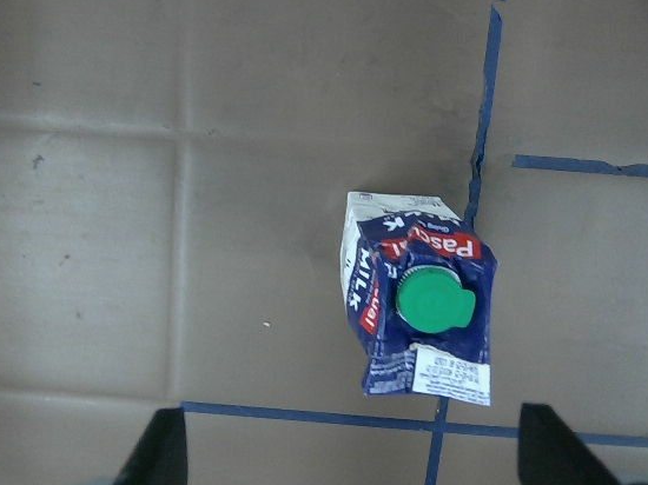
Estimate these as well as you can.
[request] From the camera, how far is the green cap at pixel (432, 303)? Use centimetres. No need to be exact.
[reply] Around 26 centimetres.
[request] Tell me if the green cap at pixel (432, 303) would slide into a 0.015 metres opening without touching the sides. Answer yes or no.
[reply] no
